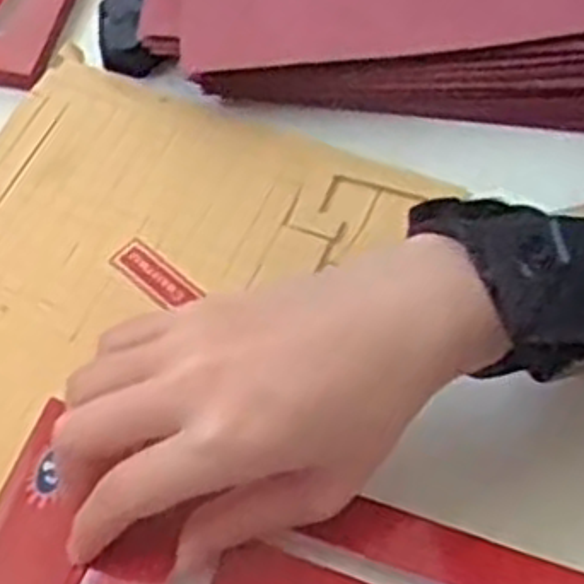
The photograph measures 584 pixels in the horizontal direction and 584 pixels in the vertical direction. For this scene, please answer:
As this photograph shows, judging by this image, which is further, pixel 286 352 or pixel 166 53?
pixel 166 53

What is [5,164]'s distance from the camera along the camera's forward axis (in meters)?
0.465

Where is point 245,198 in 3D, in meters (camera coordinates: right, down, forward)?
(-0.019, -0.038, 0.454)

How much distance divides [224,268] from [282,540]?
117 millimetres

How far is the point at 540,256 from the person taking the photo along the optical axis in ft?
1.018

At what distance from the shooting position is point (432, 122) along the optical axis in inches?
18.97

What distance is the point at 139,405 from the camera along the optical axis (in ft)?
1.108

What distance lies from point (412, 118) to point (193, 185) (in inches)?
3.88

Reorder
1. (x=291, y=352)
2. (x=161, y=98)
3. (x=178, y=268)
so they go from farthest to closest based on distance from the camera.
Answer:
(x=161, y=98) → (x=178, y=268) → (x=291, y=352)

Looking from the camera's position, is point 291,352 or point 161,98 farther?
point 161,98

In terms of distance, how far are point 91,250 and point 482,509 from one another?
0.588 ft

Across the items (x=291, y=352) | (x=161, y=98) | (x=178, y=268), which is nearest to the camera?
(x=291, y=352)

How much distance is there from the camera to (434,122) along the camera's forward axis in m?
0.482

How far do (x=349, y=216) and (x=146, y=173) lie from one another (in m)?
0.086

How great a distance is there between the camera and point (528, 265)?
0.312 m

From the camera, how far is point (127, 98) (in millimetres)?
487

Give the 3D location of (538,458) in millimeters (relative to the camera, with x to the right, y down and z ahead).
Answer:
(87, 59, 416)

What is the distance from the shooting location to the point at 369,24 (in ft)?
1.716

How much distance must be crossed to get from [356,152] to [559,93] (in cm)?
8.5

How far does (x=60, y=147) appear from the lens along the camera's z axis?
46.8 centimetres

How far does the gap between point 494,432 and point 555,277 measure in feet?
0.367

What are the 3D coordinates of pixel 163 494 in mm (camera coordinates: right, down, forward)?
(-39, 60, 332)
